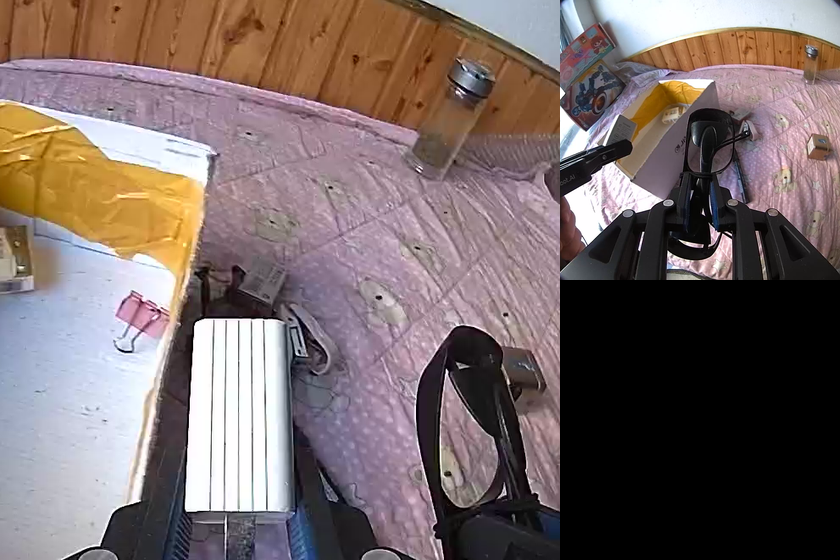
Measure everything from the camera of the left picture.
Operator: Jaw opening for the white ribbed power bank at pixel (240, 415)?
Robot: 21 mm.
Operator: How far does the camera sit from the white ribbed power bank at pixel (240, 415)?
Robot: 102 mm.
